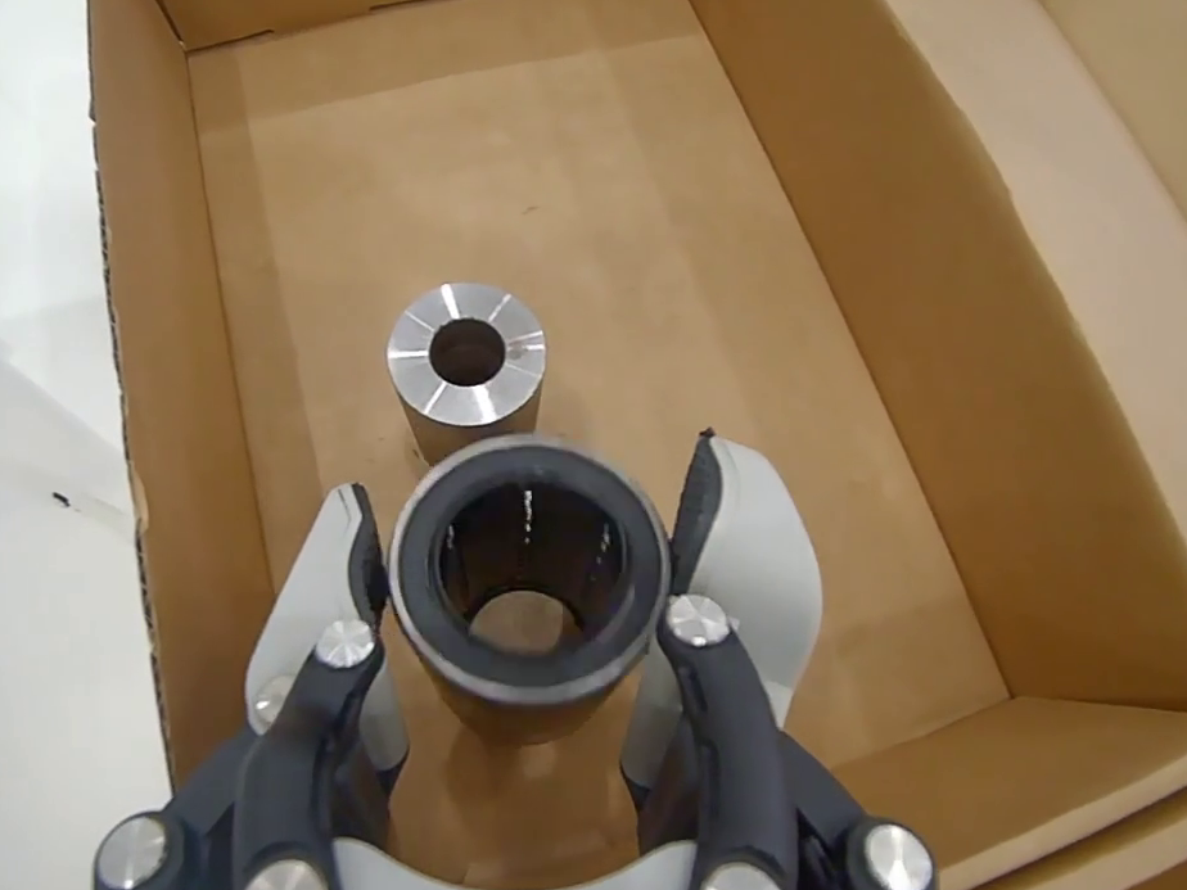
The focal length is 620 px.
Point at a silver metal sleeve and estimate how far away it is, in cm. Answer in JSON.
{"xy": [466, 419], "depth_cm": 14.0}
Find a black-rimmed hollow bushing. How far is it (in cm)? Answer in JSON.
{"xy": [527, 682], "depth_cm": 9.8}
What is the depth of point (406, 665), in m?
0.171
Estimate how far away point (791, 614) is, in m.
0.097
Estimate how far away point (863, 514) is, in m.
0.187
